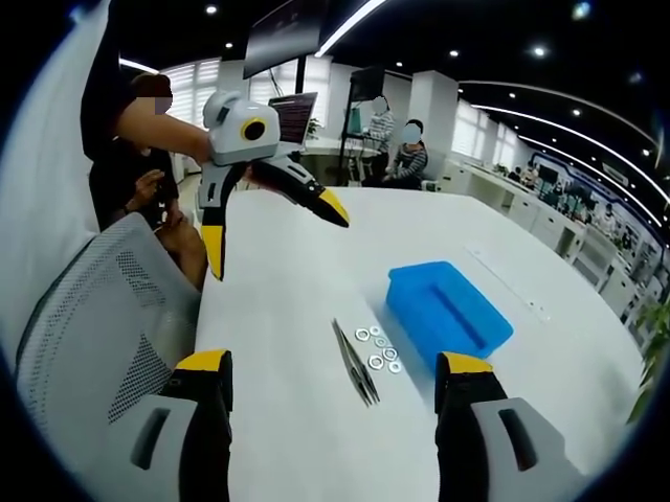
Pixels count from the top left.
Question: Measure the straight-line distance from the point at 423,255 to the tweezers at 356,362. Reply in plain English.
Answer: 292 mm

Question: Checking: how far is the point at 175,316 from my camera right now? Reply in plain English.
Answer: 242 mm.

Question: Would the tweezers at 356,362 be more than 140 mm from the camera in this shot? (yes/no)
Answer: Yes.

Question: What distance separates the point at 423,255 from the camera? Reply in plain English.
Answer: Estimated at 439 mm.

Question: Would you say the point at 195,360 lies more than 50 mm from where the camera is? (yes/no)
Answer: Yes.

Question: At what distance from the camera does the point at 465,190 appear? Reply in plain English.
Answer: Estimated at 2676 mm.

